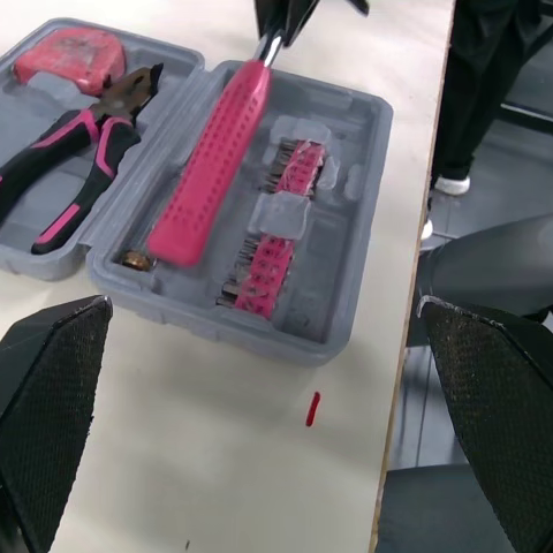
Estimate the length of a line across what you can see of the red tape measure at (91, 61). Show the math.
Actual span ≈ 6.4 cm
Opposite edges: (27, 50), (126, 68)
Apparent span = sqrt((126 - 27)^2 + (68 - 50)^2) = 101 px
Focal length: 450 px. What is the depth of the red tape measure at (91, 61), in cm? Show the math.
Distance = focal length * actual span / apparent span = 450 * 6.4 / 101 = 28.5 cm
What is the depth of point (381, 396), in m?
0.198
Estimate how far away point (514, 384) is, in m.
0.072
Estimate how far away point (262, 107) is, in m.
0.213
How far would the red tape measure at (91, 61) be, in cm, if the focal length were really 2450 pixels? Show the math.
Distance = focal length * actual span / apparent span = 2450 * 6.4 / 101 = 155.2 cm
